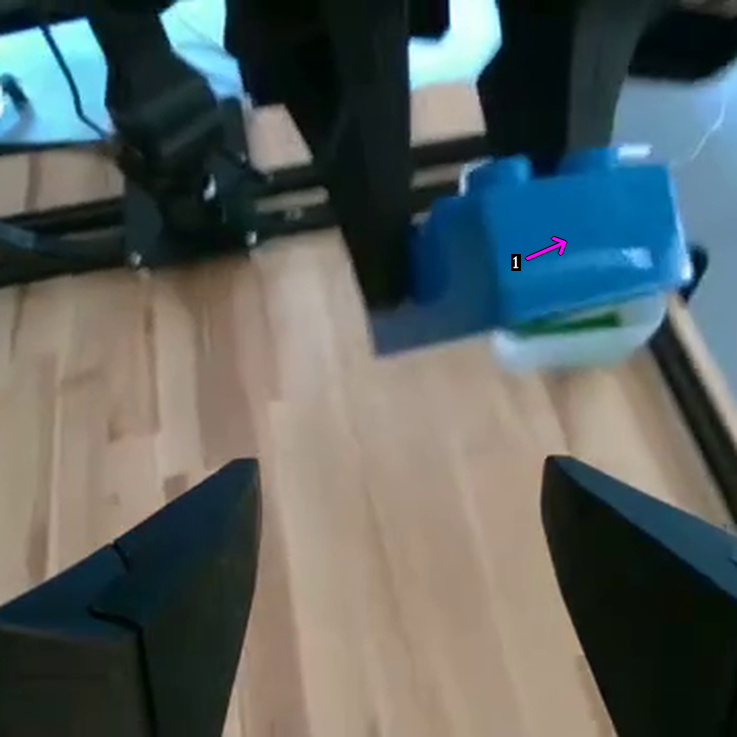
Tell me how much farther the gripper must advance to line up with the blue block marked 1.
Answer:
0.4 in
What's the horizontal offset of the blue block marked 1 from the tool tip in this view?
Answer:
right 0.9 in
